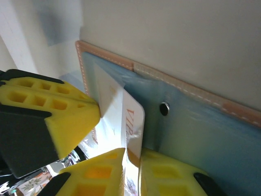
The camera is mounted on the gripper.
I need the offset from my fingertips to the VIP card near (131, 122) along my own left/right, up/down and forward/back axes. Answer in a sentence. Move the gripper 0.0 cm left, 2.2 cm up and 0.1 cm forward.
